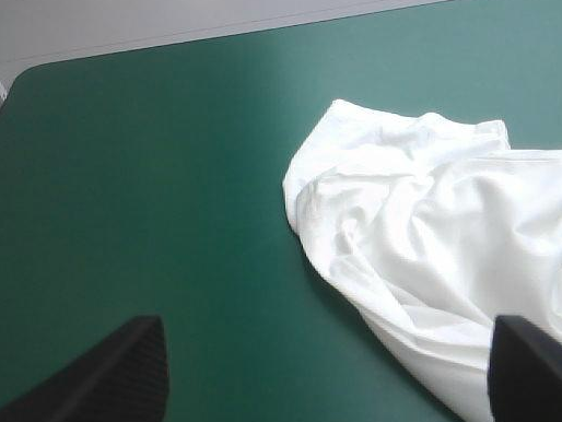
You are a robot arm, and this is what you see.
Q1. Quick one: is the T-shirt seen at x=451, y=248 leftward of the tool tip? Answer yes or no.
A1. no

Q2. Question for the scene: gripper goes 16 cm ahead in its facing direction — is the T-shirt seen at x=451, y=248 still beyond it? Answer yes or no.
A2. yes

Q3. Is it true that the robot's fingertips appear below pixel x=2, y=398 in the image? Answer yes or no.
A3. no

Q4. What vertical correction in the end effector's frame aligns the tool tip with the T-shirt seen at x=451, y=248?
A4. 10.7 cm down

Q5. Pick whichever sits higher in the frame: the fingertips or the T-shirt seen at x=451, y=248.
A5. the T-shirt seen at x=451, y=248

